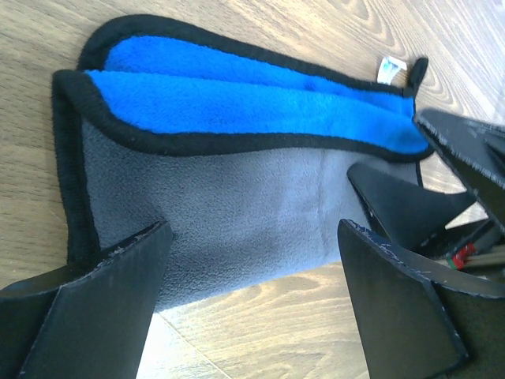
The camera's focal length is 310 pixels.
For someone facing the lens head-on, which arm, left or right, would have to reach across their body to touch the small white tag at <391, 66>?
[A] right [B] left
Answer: A
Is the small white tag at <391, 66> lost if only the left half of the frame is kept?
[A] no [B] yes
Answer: B
